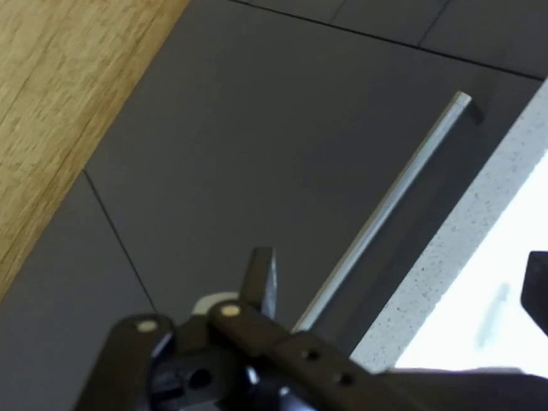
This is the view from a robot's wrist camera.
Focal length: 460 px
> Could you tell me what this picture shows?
A tilted close-up of a dark grey cabinet front with a long silver bar handle, next to a wood-look surface and a speckled pale edge, with a black gripper in the foreground.
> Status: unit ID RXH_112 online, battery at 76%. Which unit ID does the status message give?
The unit ID is RXH_112.
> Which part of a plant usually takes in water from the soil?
The roots
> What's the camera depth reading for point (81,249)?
~82.1 cm
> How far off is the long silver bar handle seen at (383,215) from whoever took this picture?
~37.1 cm
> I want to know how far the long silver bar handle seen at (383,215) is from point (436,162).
~6.8 cm
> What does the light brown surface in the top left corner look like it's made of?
Wood, or something wood-look
